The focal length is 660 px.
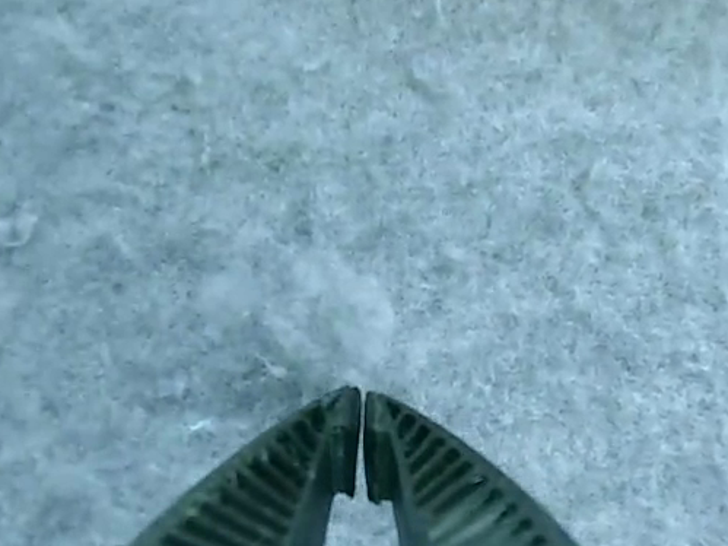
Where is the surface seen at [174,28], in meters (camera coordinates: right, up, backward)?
(-0.052, 0.068, -0.189)

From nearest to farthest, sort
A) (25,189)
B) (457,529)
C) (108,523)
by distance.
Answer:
1. (457,529)
2. (108,523)
3. (25,189)

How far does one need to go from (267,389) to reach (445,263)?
54 mm

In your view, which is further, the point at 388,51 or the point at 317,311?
the point at 388,51

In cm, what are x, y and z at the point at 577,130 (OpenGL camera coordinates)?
(6.0, 4.0, -18.2)

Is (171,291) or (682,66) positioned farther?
(682,66)

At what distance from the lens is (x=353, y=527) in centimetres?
15.0

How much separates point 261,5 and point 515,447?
0.458ft

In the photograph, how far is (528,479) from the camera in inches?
6.06

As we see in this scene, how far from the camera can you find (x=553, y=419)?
6.21 inches

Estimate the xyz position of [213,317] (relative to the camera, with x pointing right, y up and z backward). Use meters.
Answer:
(-0.037, -0.011, -0.164)

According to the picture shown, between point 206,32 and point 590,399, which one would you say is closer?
point 590,399

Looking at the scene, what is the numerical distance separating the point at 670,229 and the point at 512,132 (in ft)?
0.165

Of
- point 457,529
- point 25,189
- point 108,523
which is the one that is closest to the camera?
point 457,529

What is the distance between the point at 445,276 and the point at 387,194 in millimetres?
27

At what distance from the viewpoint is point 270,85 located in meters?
0.184

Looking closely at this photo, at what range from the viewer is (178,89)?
0.183 meters

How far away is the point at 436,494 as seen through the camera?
0.308 feet

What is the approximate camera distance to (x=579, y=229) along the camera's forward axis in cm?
17.3

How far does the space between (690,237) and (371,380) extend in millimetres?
94

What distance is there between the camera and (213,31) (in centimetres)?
18.8

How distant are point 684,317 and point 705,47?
85mm

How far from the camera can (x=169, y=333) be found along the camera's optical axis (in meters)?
0.162
